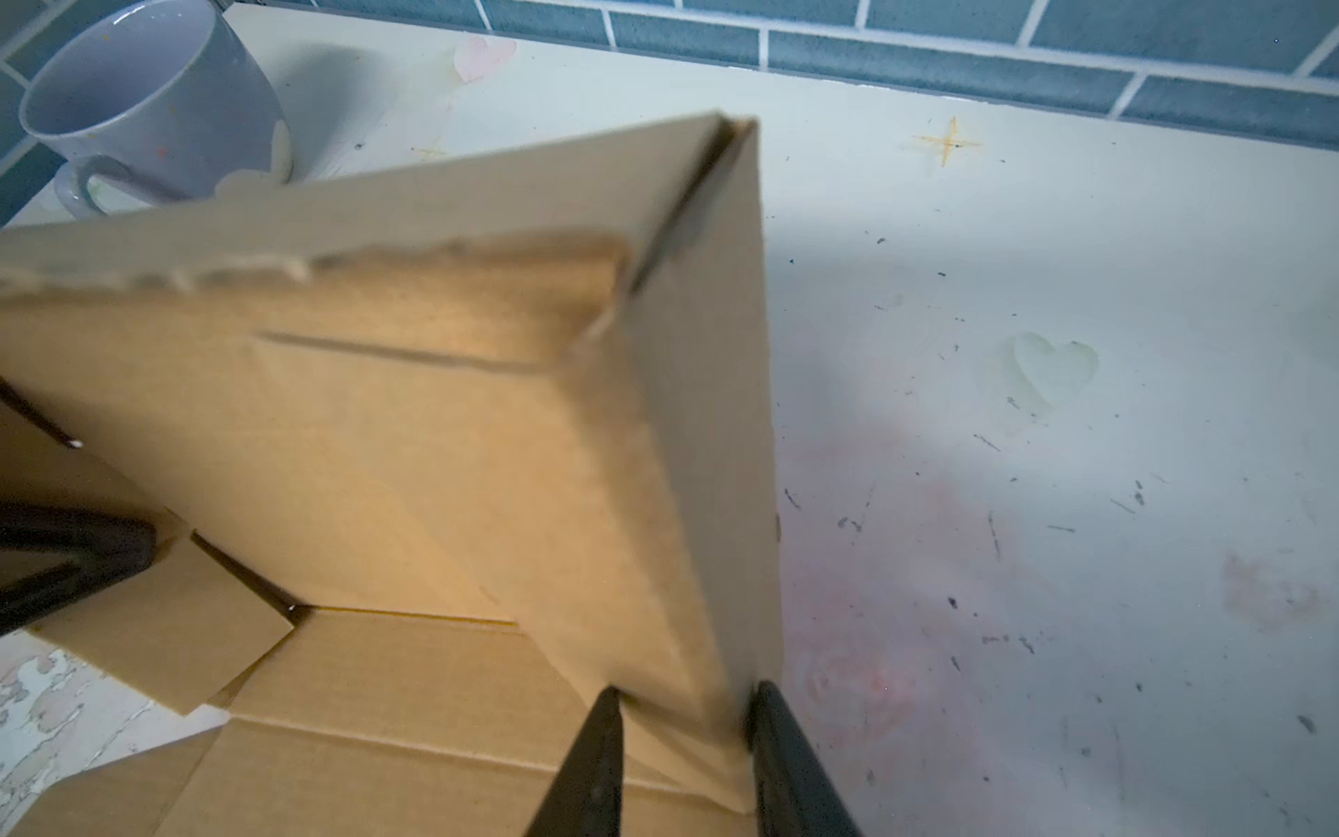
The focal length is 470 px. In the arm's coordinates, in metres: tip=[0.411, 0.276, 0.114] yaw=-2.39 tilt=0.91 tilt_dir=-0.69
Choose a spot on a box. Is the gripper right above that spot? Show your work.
Box: pixel (415, 388)
Spot straight below the gripper: (676, 708)
Gap right in the image: about -0.020 m
Gap up in the image: about 0.033 m
Image right, in the arm's axes = (cos(yaw), sin(yaw)) = (cos(-2.39), sin(-2.39)) = (-0.731, -0.683)
Image up, in the arm's axes = (-sin(yaw), cos(yaw)) = (0.683, -0.731)
Move = gap right * image right + gap up * image up = -0.020 * (-0.731, -0.683) + 0.033 * (0.683, -0.731) = (0.037, -0.010) m
Target = tip + move = (0.411, 0.276) + (0.037, -0.010) = (0.448, 0.266) m
Length of the move = sqrt(0.037^2 + (-0.010)^2) = 0.038 m
Lined up (within 0.02 m)? 0.038 >= 0.02, so no
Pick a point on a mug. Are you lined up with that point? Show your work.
Mug: pixel (150, 100)
Spot straight below the gripper: (676, 708)
Gap right in the image: about -0.285 m
Gap up in the image: about 0.268 m
Image right, in the arm's axes = (cos(yaw), sin(yaw)) = (cos(-2.39), sin(-2.39)) = (-0.731, -0.683)
Image up, in the arm's axes = (-sin(yaw), cos(yaw)) = (0.683, -0.731)
Move = gap right * image right + gap up * image up = -0.285 * (-0.731, -0.683) + 0.268 * (0.683, -0.731) = (0.391, -0.001) m
Target = tip + move = (0.411, 0.276) + (0.391, -0.001) = (0.802, 0.275) m
Length of the move = sqrt(0.391^2 + (-0.001)^2) = 0.391 m
Lined up (within 0.02 m)? 0.391 >= 0.02, so no
